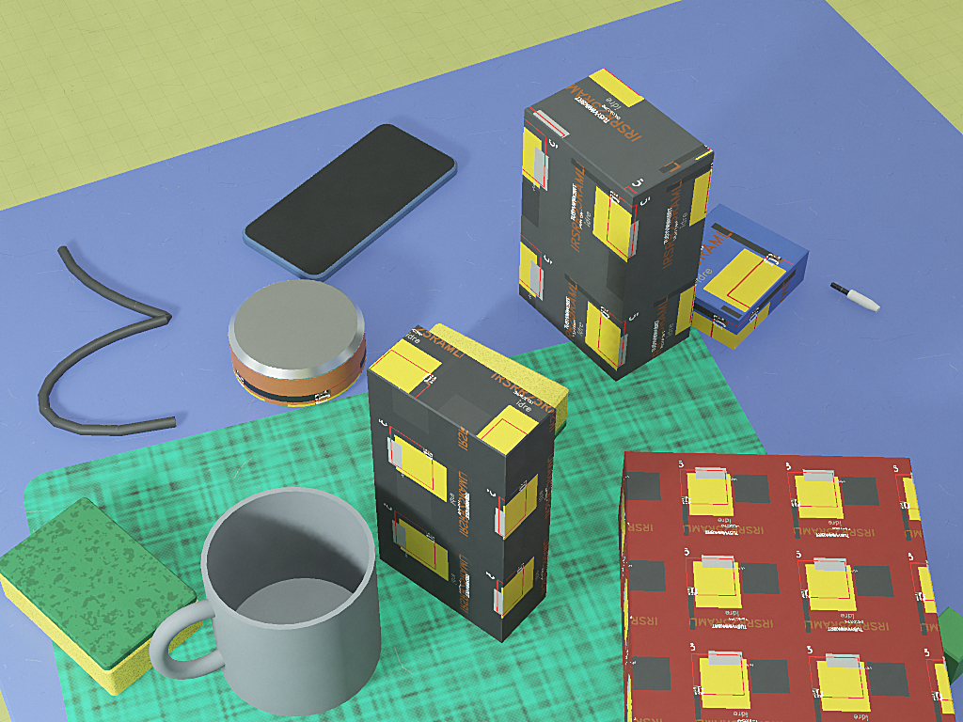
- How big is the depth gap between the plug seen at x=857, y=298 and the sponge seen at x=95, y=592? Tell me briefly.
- Roughly 188 millimetres farther from the camera.
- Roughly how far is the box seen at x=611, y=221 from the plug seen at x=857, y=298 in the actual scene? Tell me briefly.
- Just about 218 millimetres.
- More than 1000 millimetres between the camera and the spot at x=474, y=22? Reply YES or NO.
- YES
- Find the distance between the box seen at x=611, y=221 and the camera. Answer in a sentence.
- I'd say 1014 millimetres.
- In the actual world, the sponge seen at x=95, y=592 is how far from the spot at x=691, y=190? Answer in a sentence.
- It's about 409 millimetres.
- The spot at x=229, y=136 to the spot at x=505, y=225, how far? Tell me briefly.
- approx 1339 millimetres
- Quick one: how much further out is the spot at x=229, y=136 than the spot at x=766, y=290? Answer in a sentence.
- The spot at x=229, y=136 is 1348 millimetres farther back.
